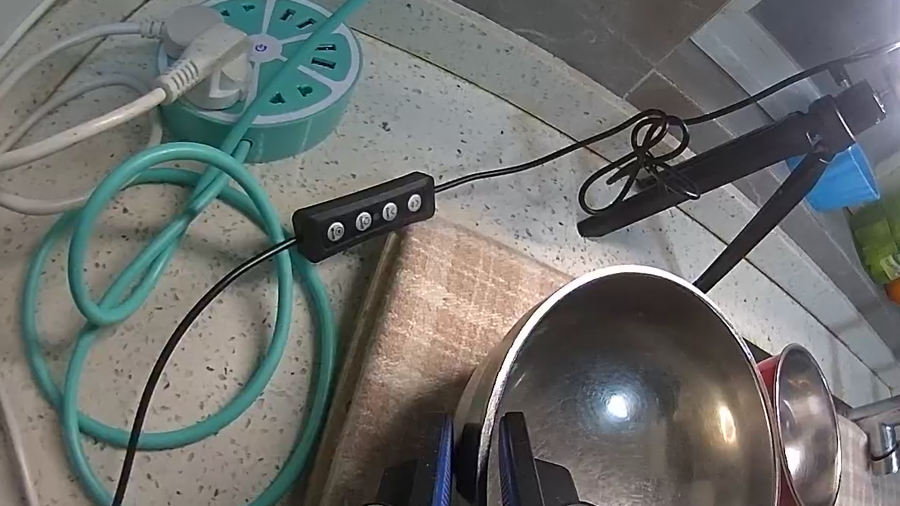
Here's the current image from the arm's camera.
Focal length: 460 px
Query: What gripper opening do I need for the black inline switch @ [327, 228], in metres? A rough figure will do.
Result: 0.02 metres
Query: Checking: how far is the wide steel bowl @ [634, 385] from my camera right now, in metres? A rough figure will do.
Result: 0.18 metres
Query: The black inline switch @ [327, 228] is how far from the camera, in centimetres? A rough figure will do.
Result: 18 centimetres
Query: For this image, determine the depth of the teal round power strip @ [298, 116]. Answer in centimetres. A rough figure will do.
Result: 20 centimetres
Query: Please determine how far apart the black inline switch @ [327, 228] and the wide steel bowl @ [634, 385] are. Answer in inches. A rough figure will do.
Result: 6 inches
